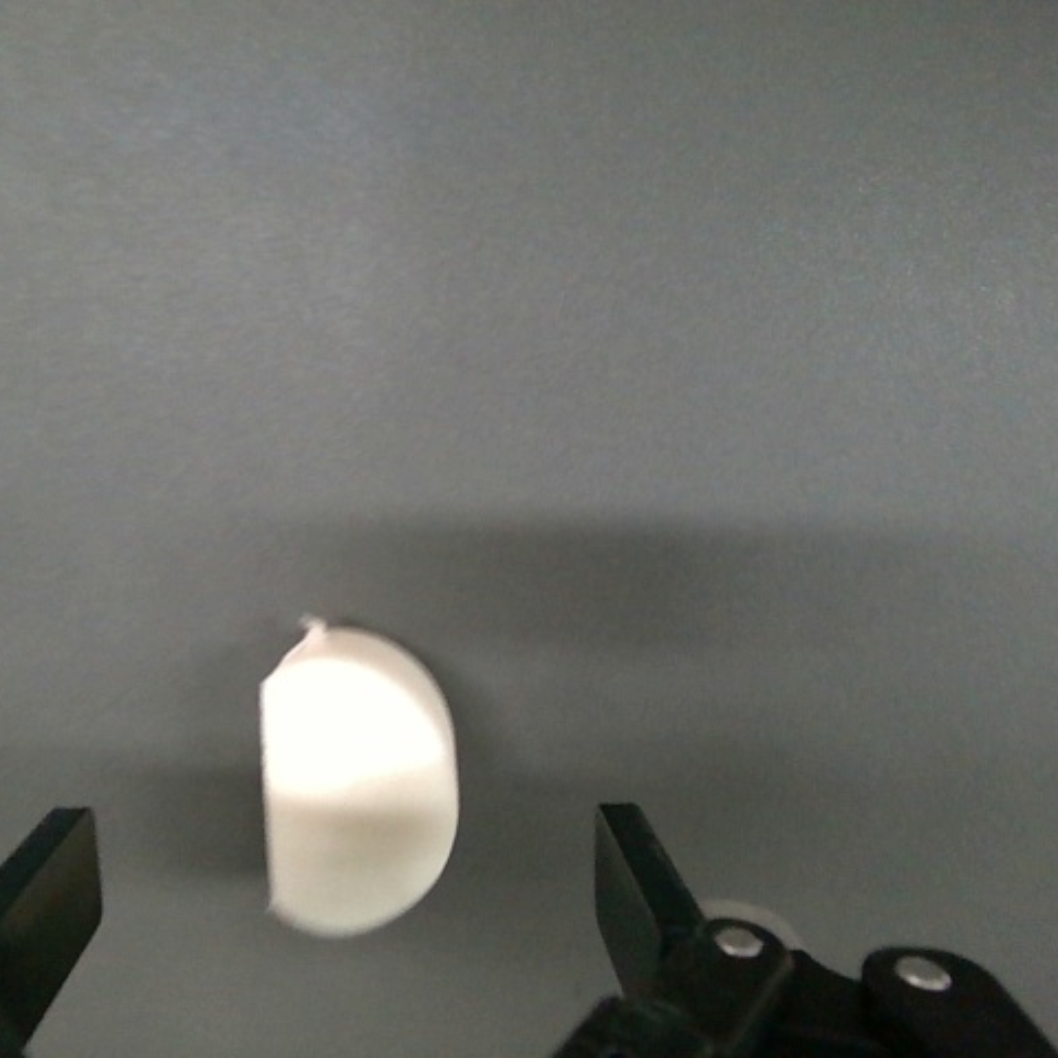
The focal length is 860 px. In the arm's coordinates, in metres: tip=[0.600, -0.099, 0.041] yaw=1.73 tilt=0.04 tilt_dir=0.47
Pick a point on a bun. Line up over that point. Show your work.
Bun: pixel (353, 794)
Where the gripper would land: (355, 813)
Error right in the picture ≈ 0.000 m
Error up in the picture ≈ 0.004 m
Picture right, in the arm's axes = (cos(yaw), sin(yaw)) = (cos(1.73), sin(1.73)) = (-0.159, 0.987)
Picture up, in the arm's axes = (-sin(yaw), cos(yaw)) = (-0.987, -0.159)
Move = error right × picture right + error up × picture up = 0.000 × (-0.159, 0.987) + 0.004 × (-0.987, -0.159) = (-0.004, -0.001) m
Target = tip + move = (0.600, -0.099) + (-0.004, -0.001) = (0.596, -0.100) m
Distance to move = √((-0.004)² + (-0.001)²) = 0.004 m
Lined up already (within 0.02 m)? 0.004 < 0.02, so yes
